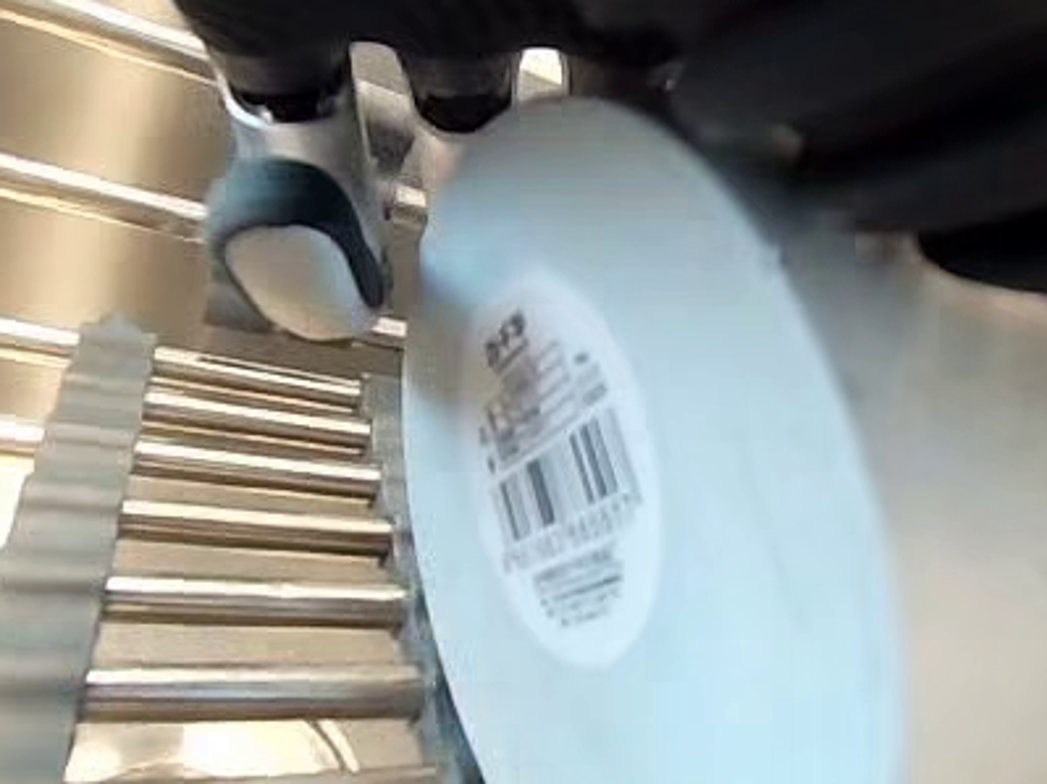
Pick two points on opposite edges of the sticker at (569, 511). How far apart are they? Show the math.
Actual size ≈ 4.9 cm
Endpoints: (534, 279), (592, 663)
Size in pixels = sqrt((592 - 534)^2 + (663 - 279)^2) = 388 px
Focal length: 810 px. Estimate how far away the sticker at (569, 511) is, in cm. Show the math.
Depth = focal length * actual size / size in pixels = 810 * 4.9 / 388 = 10.2 cm
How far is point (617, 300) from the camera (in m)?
0.090
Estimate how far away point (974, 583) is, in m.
0.069
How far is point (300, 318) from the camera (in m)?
0.120
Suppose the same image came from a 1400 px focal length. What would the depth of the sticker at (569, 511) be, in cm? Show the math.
Depth = focal length * actual size / size in pixels = 1400 * 4.9 / 388 = 17.7 cm
